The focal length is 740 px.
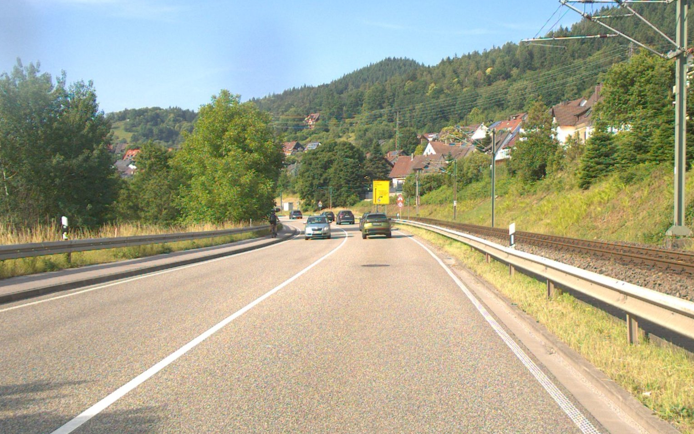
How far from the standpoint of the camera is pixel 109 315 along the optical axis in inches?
433

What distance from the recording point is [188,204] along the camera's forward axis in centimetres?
4966

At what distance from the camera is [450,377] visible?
6.77 metres

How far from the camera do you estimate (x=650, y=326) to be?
26.7 ft

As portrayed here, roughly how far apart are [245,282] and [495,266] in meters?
6.08

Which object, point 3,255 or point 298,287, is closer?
point 298,287

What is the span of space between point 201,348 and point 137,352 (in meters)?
0.67

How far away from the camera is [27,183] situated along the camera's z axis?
166 feet

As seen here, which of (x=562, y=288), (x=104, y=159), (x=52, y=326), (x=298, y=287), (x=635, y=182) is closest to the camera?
(x=52, y=326)

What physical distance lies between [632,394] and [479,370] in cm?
159

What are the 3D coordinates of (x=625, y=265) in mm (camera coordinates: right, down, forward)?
(5074, 837, 13135)

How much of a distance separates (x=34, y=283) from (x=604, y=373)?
11788 mm

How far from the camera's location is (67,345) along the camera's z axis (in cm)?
843

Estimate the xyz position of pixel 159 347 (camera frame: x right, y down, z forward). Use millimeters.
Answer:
(-2064, 1372, 8256)

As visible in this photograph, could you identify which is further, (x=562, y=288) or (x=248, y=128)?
(x=248, y=128)

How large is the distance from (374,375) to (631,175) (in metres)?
38.0

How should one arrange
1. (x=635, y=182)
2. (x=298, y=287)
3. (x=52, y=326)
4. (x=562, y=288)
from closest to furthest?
1. (x=52, y=326)
2. (x=562, y=288)
3. (x=298, y=287)
4. (x=635, y=182)

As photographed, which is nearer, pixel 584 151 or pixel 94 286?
pixel 94 286

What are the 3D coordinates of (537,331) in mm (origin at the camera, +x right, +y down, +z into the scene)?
(2501, 1437, 9535)

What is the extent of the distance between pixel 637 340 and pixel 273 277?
1103 centimetres

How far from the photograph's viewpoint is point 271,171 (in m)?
61.7

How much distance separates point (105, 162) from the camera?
175ft

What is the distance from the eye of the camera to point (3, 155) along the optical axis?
50308mm
